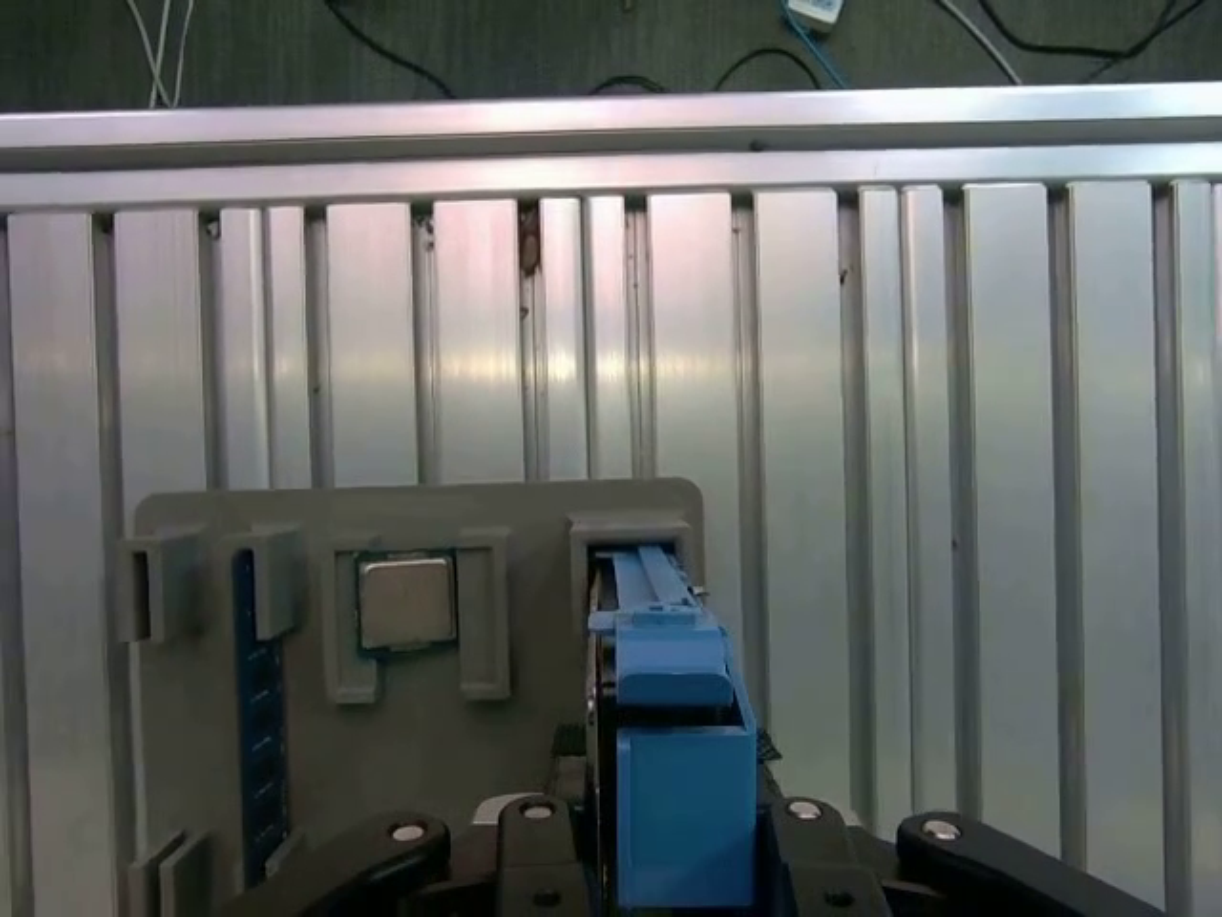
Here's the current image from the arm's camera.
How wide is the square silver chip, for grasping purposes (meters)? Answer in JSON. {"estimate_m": 0.03}
